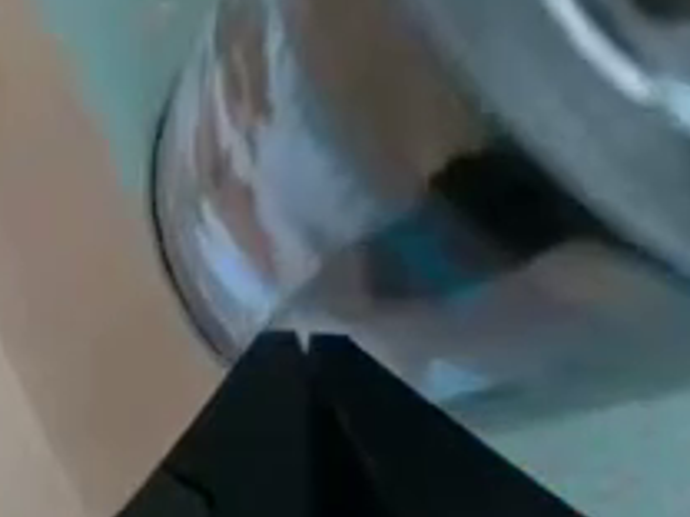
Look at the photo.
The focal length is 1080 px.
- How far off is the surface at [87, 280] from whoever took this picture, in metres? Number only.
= 0.288
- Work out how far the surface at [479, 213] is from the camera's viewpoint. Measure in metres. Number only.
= 0.102
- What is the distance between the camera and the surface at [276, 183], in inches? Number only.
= 4.8
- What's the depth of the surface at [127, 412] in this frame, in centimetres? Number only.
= 28.4
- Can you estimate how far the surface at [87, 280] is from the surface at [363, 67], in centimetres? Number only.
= 20.3
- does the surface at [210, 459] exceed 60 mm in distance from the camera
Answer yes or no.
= Yes.
